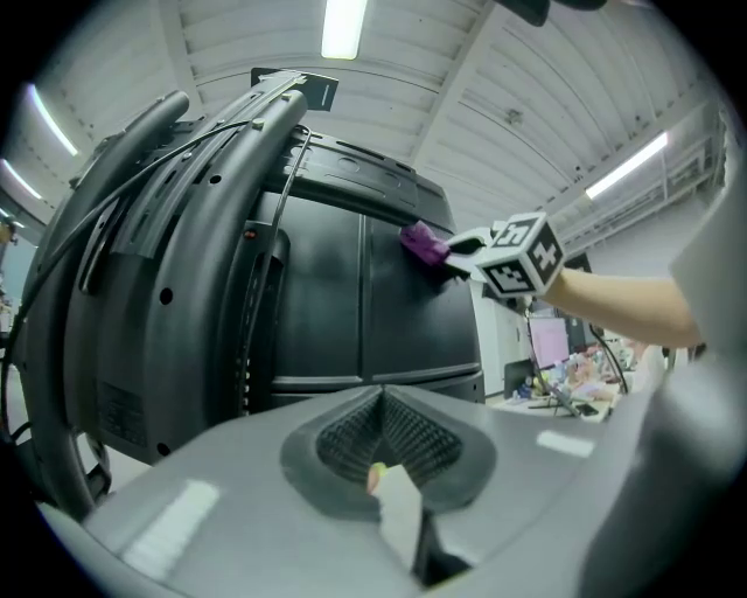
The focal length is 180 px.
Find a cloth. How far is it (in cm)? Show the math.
Location: (423, 244)
Edge pixels: (415, 255), (434, 232)
Apparent size = sqrt((434 - 415)^2 + (255 - 232)^2) = 30 px
Actual size ≈ 5.3 cm
Distance = focal length * actual size / apparent size = 180 * 5.3 / 30 = 31.8 cm
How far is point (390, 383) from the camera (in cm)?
23.0
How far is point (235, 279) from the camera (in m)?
0.162
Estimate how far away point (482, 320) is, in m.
3.328
